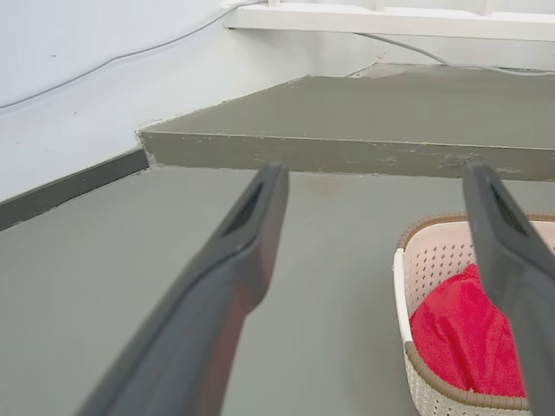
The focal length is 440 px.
Q: Give the depth of the spot at pixel (411,414) relative to the camera.
A: 50.3 cm
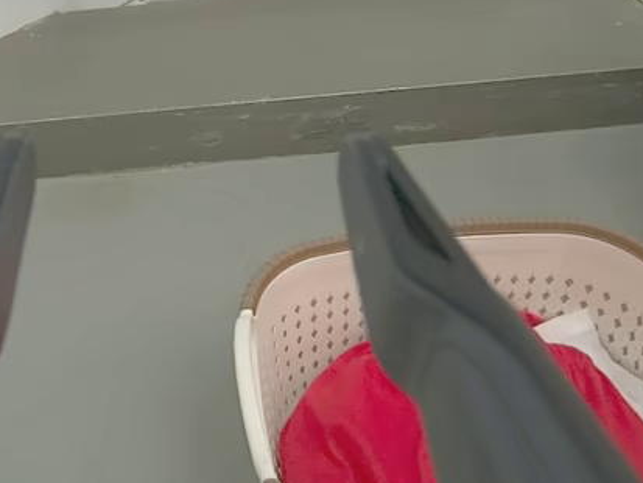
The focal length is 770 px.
Q: Give the depth of the spot at pixel (601,341) relative to the camera.
A: 60.2 cm
